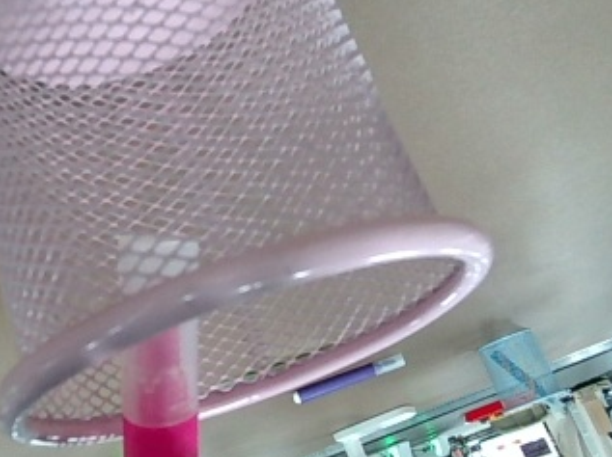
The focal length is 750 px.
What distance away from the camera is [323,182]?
10.8 cm

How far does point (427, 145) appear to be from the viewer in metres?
0.337

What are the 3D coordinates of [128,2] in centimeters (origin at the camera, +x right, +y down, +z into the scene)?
(-2.8, -3.5, 11.5)

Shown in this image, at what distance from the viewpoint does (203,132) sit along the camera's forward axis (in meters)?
0.108

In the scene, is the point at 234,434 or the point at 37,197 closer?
the point at 37,197

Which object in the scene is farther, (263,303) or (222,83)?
(263,303)

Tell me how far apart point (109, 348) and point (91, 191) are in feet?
0.077

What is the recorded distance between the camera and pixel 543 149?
399mm

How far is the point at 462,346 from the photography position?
3.357 feet

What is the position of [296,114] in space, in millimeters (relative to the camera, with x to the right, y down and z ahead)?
(-2, -17, 113)

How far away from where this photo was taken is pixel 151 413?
0.133 metres

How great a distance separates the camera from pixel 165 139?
0.352 feet

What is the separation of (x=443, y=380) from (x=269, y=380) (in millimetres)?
1274

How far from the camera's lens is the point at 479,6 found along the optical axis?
24.7cm

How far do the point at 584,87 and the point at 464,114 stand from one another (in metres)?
0.061

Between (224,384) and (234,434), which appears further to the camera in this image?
(234,434)

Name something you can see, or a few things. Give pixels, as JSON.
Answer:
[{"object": "mesh-walled pink cup", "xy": [165, 101]}]

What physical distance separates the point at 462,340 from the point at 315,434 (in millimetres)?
582
